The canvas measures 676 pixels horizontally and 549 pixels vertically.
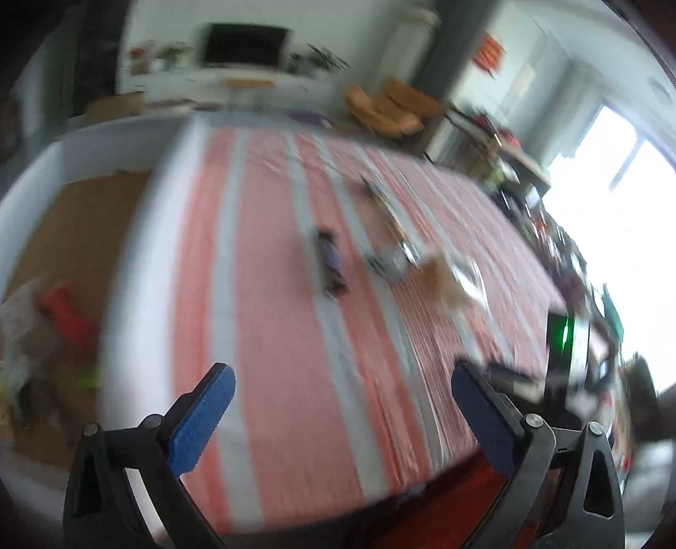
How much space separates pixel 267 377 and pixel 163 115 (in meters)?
0.435

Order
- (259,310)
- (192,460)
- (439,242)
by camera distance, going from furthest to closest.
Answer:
(439,242)
(259,310)
(192,460)

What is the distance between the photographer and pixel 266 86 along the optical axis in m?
1.870

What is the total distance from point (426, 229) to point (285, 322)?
1.124 ft

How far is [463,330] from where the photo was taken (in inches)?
13.43

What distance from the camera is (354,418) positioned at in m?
0.223

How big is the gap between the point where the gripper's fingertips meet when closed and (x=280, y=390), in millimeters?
116

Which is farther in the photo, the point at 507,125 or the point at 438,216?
the point at 507,125

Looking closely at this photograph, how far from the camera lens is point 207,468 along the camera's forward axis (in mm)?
152

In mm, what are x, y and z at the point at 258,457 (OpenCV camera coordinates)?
(-68, 137, 174)

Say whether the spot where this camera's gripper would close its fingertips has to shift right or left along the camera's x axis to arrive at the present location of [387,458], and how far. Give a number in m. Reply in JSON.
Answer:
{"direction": "right", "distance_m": 0.043}

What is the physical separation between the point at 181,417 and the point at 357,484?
0.187 meters

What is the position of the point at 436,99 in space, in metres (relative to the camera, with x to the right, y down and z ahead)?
(0.954, -1.925, 1.980)

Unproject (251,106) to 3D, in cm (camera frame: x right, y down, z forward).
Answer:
(-92.0, -188.0, 205.7)

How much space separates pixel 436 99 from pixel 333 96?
3.619 ft

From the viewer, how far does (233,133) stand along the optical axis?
489 mm

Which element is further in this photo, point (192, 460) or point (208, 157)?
point (208, 157)

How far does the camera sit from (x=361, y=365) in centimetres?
25.9

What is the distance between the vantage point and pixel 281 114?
2.081 m

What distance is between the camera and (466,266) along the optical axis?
0.351m

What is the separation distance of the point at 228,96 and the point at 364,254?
8.950 feet

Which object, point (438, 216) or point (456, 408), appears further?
point (438, 216)

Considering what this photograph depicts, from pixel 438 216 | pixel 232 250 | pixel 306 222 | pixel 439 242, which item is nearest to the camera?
pixel 232 250

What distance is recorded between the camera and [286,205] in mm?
378

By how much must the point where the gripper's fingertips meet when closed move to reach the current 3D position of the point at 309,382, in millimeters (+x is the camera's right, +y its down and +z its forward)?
(-29, 51, 100)

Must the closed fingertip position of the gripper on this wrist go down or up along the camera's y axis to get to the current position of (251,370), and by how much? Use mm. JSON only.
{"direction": "down", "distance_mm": 38}

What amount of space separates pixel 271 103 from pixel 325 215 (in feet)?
8.615
